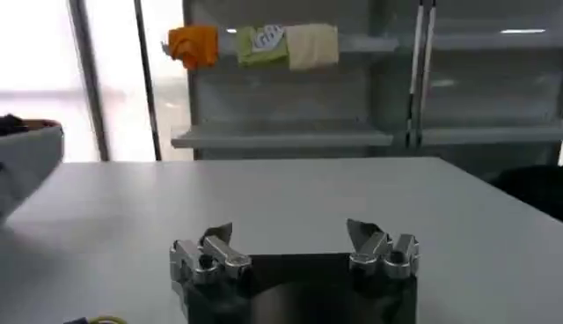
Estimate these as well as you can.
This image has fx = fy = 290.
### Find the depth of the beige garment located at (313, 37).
Looks like 1078mm.

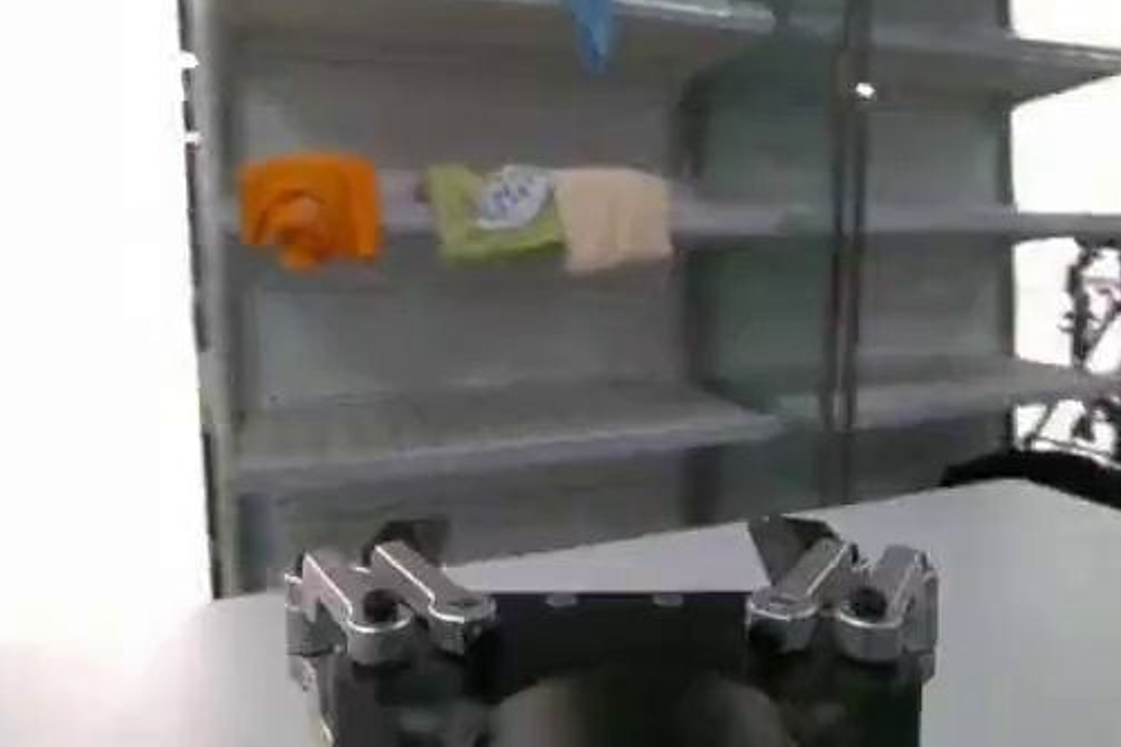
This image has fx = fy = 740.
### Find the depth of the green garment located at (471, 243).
Looks like 1076mm.

